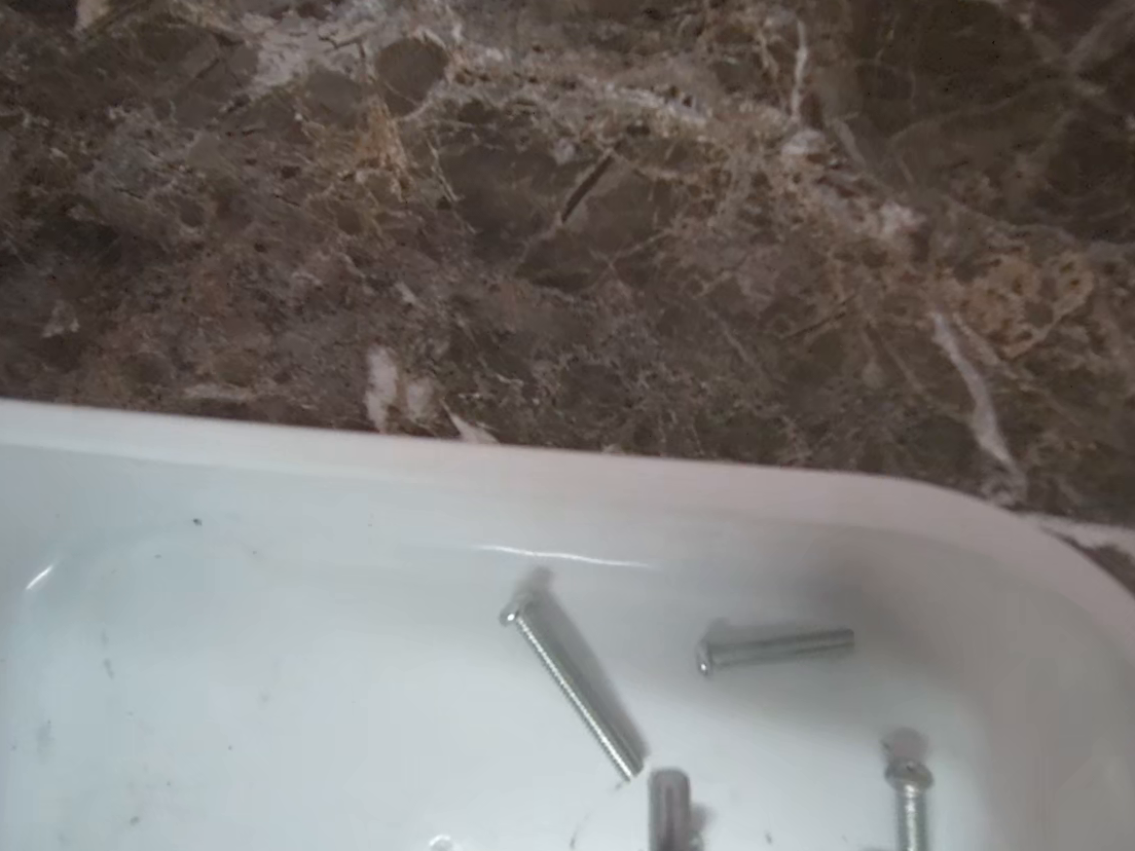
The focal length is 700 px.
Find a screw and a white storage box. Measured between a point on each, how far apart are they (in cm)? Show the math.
Screw: at (523, 614), depth: about 15.4 cm
White storage box: at (160, 833), depth: about 16.5 cm
Offset across the image: about 10.2 cm
Depth offset = 16.5 - 15.4 = 1.1 cm
Straight-line distance = sqrt(offset across the image^2 + depth offset^2) = sqrt(10.2^2 + 1.1^2) = 10.3 cm
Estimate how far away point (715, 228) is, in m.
0.152
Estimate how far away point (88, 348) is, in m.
0.170
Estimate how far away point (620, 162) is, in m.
0.154
